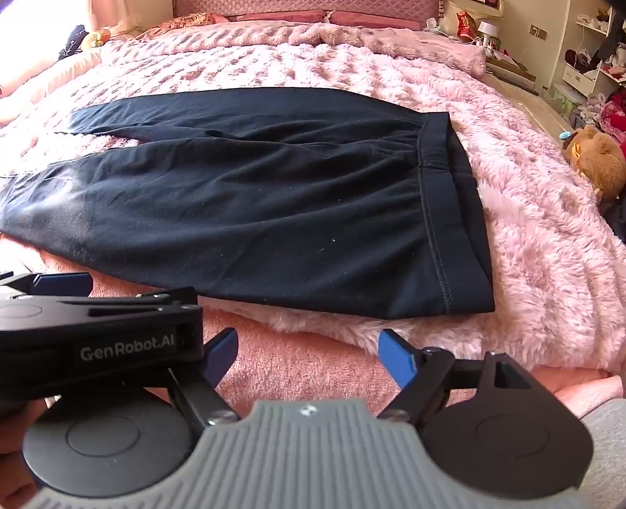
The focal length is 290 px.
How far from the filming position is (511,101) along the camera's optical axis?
2.351 ft

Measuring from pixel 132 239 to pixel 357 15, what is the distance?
2.032 metres

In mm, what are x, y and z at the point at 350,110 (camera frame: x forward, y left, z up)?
(407, -65, 233)

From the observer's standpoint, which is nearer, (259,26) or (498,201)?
(498,201)

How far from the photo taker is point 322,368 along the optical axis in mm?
237

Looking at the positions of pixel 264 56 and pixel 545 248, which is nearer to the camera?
pixel 545 248

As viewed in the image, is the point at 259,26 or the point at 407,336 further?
the point at 259,26

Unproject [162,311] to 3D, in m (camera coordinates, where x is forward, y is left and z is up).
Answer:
(0.102, 0.056, -0.019)

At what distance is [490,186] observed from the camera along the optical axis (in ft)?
0.969

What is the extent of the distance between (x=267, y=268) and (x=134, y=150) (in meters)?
0.291

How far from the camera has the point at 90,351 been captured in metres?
0.071

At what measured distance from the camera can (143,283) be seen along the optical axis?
256 millimetres

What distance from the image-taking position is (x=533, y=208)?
0.260 metres

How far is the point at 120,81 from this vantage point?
0.666 m

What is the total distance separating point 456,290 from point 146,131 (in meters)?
0.481

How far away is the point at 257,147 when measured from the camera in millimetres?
328

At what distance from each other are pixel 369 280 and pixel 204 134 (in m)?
0.304

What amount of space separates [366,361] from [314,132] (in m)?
0.297

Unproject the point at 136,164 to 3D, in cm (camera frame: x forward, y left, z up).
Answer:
(33.8, 23.7, 13.5)

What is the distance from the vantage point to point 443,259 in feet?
0.784

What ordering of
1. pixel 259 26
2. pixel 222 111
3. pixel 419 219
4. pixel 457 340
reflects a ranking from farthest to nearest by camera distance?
pixel 259 26, pixel 222 111, pixel 419 219, pixel 457 340

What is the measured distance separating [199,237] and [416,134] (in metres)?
0.312

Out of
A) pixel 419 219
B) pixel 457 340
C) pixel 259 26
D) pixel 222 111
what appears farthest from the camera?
pixel 259 26
